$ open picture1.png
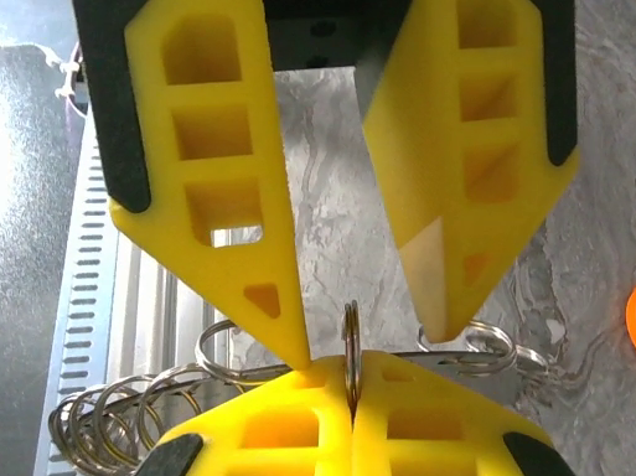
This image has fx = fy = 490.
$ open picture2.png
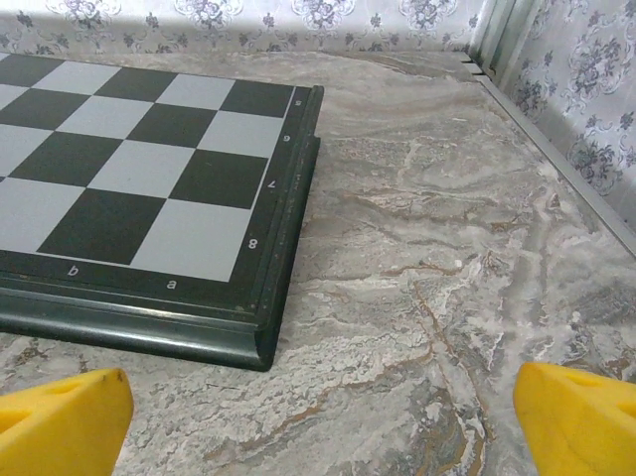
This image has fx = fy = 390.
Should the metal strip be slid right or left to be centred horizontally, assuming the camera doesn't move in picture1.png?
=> Right.
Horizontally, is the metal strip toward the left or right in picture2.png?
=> Right.
